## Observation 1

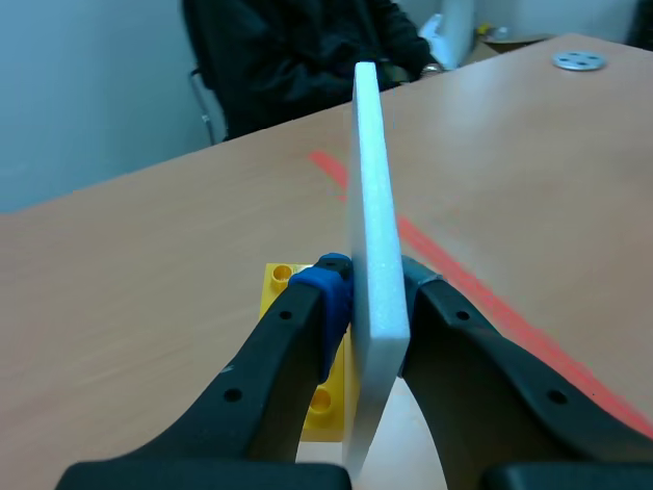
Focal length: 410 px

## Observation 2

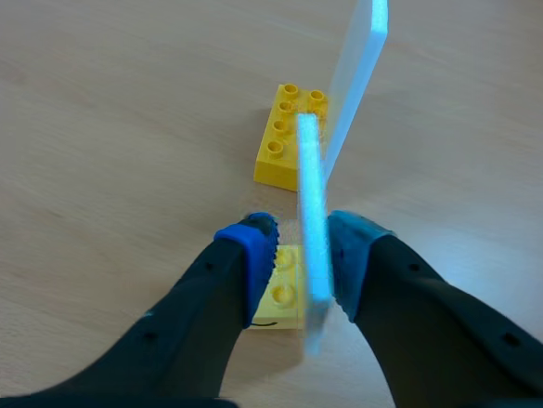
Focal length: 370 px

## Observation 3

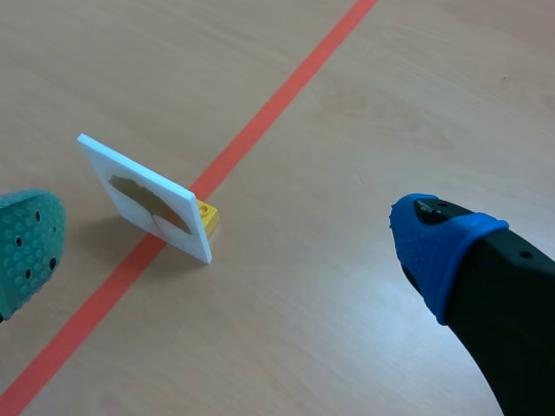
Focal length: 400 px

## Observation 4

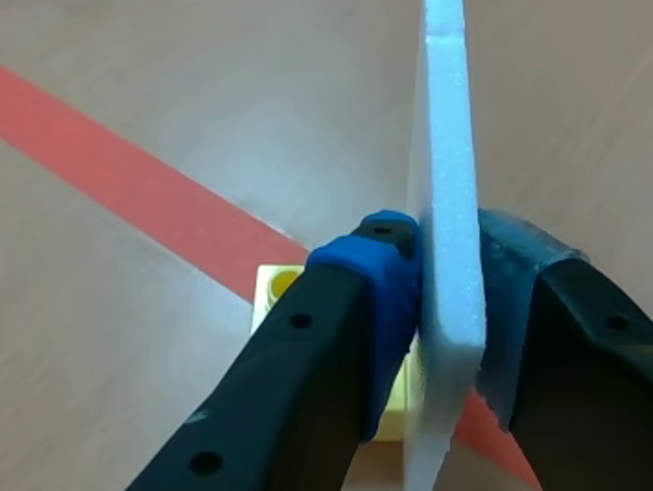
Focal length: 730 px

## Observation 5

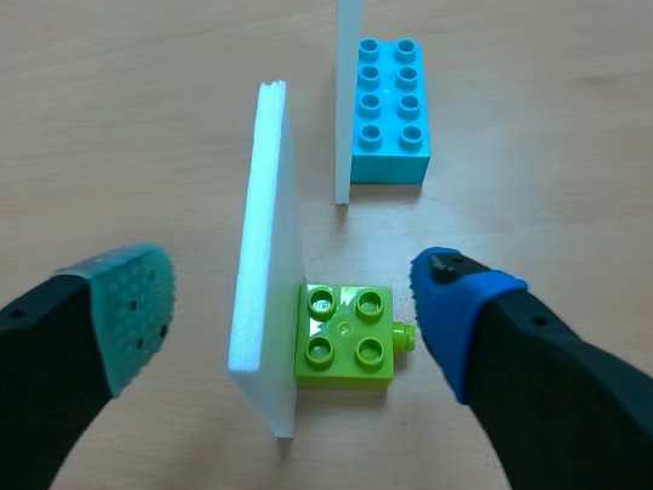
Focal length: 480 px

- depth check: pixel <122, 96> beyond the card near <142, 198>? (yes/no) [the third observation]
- yes
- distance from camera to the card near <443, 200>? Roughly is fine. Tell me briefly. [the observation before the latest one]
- The depth is 4 inches.
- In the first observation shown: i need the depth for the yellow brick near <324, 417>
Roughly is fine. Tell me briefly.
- Approximately 5 inches.
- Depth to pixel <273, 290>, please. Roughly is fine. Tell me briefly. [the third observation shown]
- It's 12 inches away.
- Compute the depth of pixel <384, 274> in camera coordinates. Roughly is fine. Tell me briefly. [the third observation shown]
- The camera is 12 inches from pixel <384, 274>.
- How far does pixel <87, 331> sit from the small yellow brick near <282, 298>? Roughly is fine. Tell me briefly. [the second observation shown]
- About 3 inches.
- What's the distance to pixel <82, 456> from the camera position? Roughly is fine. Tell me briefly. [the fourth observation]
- Around 6 inches.
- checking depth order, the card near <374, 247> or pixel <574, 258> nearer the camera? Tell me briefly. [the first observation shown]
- It looks like the card near <374, 247> is nearer.
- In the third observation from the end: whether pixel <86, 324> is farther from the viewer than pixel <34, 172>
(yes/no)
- no
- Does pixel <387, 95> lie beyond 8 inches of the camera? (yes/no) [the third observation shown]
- yes
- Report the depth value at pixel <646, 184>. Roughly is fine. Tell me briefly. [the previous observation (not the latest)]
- 7 inches or so.
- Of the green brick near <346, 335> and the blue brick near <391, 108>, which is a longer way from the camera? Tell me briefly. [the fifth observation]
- The blue brick.
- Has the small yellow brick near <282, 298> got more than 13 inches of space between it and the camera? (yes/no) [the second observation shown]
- no
